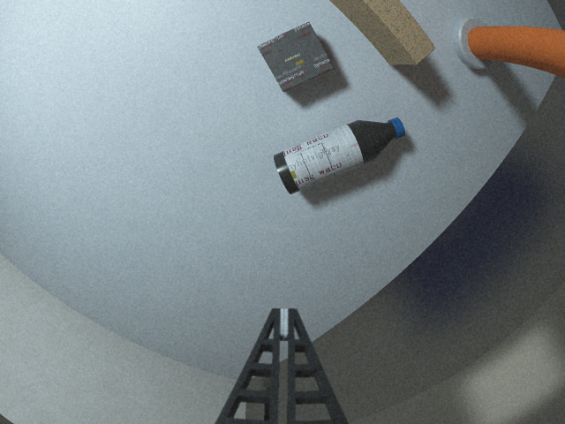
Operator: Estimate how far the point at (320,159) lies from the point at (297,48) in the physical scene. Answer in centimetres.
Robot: 14.6
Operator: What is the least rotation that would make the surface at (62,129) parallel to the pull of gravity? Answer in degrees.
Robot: 90
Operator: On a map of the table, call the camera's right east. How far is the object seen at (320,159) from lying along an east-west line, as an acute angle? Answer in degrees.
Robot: 25
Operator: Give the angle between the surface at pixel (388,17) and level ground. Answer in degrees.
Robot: 0
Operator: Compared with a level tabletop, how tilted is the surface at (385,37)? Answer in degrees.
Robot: 90
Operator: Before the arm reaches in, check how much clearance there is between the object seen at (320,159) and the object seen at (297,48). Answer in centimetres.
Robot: 7.5
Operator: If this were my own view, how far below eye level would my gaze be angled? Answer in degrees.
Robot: 59
